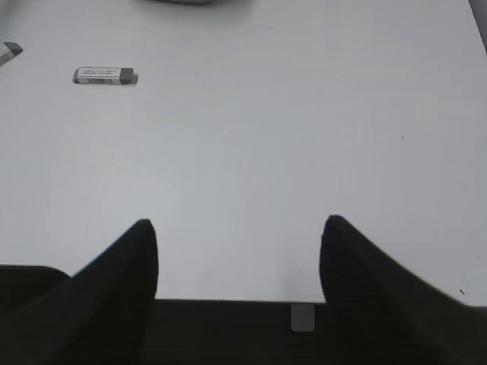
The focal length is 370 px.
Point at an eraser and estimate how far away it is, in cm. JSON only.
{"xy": [85, 75], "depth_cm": 38.9}
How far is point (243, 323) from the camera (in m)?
0.30
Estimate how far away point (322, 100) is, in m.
0.39
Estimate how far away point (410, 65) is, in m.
0.41
